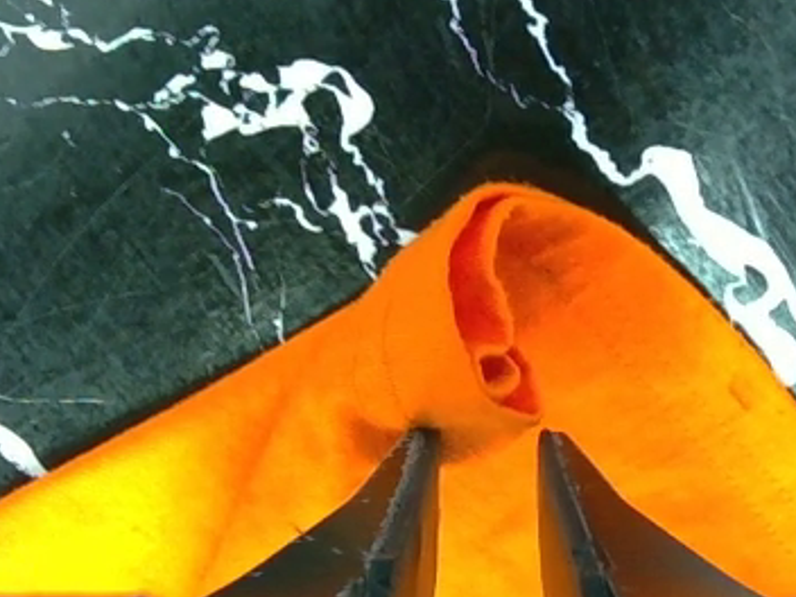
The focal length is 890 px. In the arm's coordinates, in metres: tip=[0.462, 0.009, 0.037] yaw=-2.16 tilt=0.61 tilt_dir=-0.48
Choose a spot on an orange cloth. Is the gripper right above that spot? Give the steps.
Orange cloth: at (523, 317)
Where the gripper would land: (491, 426)
Error right in the picture: about 0.006 m
Error up in the picture: about 0.018 m
Picture right, in the arm's axes = (cos(yaw), sin(yaw)) = (cos(-2.16), sin(-2.16)) = (-0.556, -0.831)
Picture up, in the arm's axes = (-sin(yaw), cos(yaw)) = (0.831, -0.556)
Move = error right * picture right + error up * picture up = 0.006 * (-0.556, -0.831) + 0.018 * (0.831, -0.556) = (0.012, -0.015) m
New position = tip + move = (0.462, 0.009) + (0.012, -0.015) = (0.474, -0.006) m
Length of the move = sqrt(0.012^2 + (-0.015)^2) = 0.019 m
Lined up (within 0.02 m)? 0.019 < 0.02, so yes
